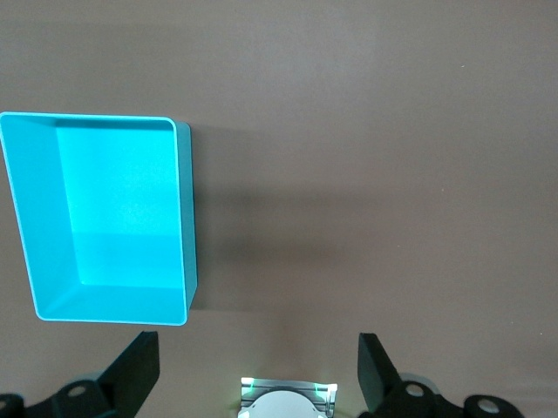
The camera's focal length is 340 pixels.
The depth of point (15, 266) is 61 cm.
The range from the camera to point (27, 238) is 49 cm.
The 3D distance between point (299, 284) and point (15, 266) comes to 52 cm.
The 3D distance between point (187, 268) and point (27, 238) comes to 23 cm.
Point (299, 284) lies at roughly 61 cm from the camera.
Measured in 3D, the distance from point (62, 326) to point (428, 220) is 71 cm.
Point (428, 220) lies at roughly 57 cm from the camera.
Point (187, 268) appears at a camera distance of 53 cm.
